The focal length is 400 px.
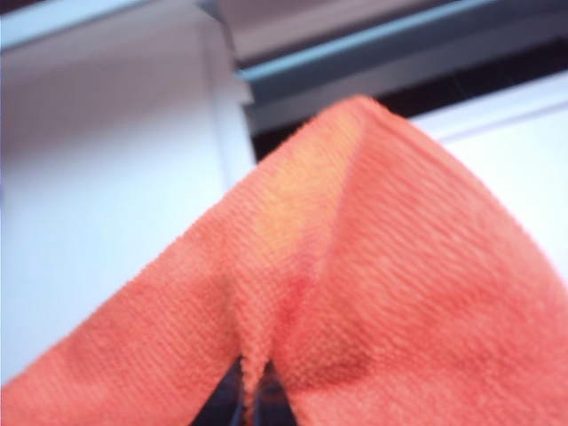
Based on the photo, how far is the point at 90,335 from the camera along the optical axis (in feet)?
0.392

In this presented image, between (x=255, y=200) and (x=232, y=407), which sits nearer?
(x=232, y=407)

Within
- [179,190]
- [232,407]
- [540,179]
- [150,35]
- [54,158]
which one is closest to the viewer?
[232,407]

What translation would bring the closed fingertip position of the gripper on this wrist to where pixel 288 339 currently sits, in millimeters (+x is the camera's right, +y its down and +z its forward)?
(9, -7, 6)

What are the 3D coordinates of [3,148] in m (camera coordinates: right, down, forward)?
(-0.138, -0.032, 0.195)

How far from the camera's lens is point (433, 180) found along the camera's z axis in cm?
10.6

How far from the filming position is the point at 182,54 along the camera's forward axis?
0.654ft

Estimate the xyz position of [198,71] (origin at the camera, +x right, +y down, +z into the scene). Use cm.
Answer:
(-4.4, -6.8, 19.1)

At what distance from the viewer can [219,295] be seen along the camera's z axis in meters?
0.109

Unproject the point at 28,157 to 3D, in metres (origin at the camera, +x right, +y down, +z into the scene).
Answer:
(-0.122, -0.026, 0.188)

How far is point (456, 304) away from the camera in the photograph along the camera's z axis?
10.0 cm

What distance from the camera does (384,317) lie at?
101mm

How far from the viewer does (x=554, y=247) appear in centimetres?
12.2

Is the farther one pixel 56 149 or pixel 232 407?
pixel 56 149

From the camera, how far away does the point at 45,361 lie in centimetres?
12.3

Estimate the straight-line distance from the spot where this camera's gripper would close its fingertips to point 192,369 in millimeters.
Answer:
21

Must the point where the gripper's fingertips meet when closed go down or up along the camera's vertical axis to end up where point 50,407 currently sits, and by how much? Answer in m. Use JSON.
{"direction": "down", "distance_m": 0.019}

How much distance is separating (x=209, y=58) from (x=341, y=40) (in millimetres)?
63

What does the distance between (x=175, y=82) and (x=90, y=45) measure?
67mm

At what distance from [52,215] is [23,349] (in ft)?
0.177

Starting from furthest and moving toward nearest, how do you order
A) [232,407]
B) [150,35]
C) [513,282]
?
[150,35] → [513,282] → [232,407]

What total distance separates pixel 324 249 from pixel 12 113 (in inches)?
7.43

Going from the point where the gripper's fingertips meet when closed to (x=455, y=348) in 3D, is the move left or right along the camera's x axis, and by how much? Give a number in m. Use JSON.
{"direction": "right", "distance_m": 0.049}

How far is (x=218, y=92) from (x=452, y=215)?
0.121 meters

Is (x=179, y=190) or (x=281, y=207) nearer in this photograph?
(x=281, y=207)

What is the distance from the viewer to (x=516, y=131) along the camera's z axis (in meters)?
0.142
